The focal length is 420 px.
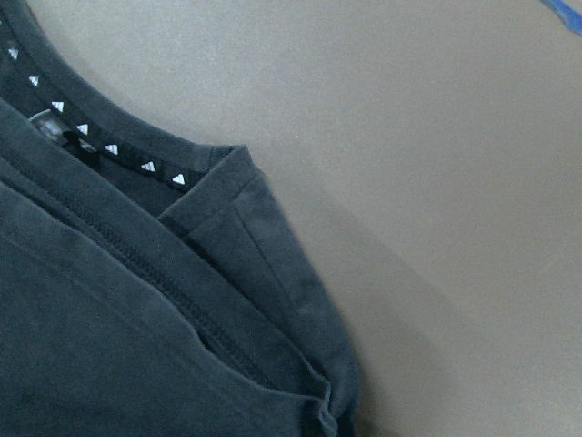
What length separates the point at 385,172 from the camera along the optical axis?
7.81 inches

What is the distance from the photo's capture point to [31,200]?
0.646 feet

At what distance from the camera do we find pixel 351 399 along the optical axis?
18.2 cm

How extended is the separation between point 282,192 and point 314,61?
67 mm

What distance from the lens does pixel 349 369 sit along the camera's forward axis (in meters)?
0.18

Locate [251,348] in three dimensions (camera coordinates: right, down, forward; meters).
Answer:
(-0.017, 0.056, 0.180)

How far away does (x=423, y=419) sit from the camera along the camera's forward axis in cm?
18.4

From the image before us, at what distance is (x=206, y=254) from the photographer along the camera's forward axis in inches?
7.53

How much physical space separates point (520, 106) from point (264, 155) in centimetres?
12.3

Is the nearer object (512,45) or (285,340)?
(285,340)

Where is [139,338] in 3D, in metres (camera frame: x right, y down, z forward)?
(-0.066, 0.053, 0.183)

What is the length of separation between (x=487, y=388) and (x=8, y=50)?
0.29m

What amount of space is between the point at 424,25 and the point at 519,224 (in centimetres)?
10.6

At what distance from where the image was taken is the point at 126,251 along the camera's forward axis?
189 millimetres

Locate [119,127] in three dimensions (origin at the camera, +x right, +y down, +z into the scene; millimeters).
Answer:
(-85, -44, 207)

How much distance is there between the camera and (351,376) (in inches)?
7.19

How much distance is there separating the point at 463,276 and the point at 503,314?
0.077 ft

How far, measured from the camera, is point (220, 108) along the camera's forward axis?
209 mm

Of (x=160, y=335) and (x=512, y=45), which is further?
(x=512, y=45)
